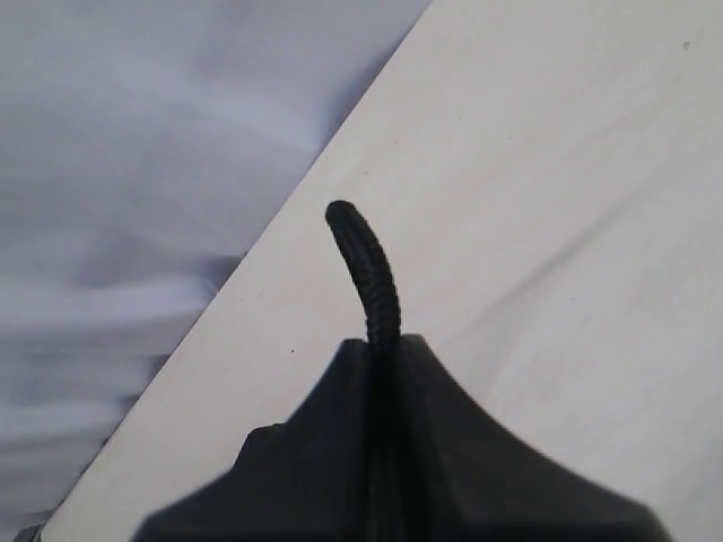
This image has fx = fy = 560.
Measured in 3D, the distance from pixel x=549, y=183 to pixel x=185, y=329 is 15.4 in.
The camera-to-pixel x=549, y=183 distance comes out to 11.6 in.
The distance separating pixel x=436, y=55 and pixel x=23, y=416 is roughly 20.0 in.
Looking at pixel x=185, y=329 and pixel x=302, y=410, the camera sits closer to pixel x=302, y=410.
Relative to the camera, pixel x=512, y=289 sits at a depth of 11.8 in.
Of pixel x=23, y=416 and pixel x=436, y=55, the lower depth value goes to pixel x=436, y=55.
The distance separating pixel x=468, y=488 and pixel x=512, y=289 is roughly 9.8 in.
